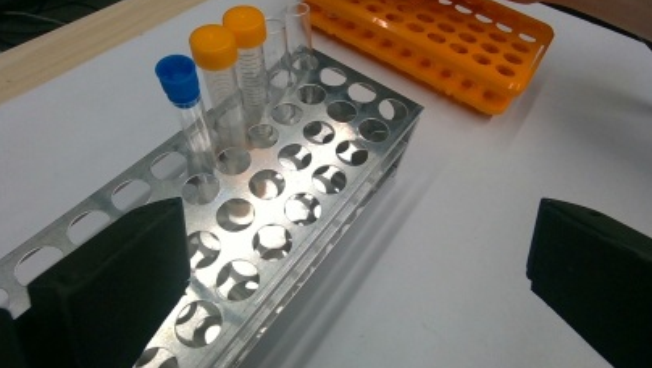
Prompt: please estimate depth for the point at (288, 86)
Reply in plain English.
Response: From the lens, the point at (288, 86) is about 8.9 inches away.

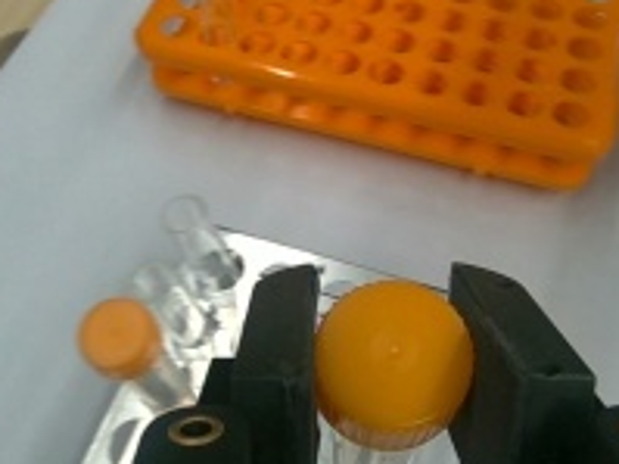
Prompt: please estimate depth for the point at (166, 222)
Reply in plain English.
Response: From the lens, the point at (166, 222) is about 8.7 inches away.

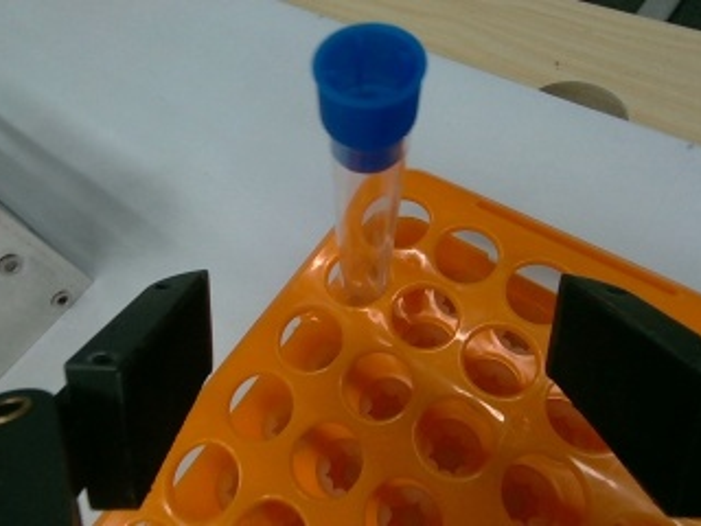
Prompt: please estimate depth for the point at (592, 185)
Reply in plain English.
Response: From the lens, the point at (592, 185) is about 7.8 inches away.

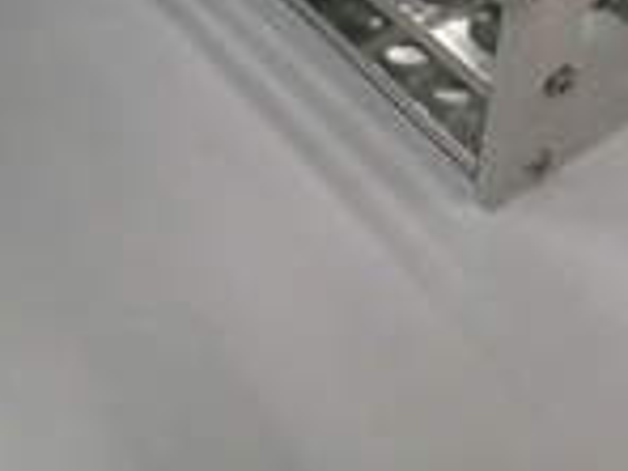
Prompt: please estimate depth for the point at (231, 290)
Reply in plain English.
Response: From the lens, the point at (231, 290) is about 9.9 inches away.

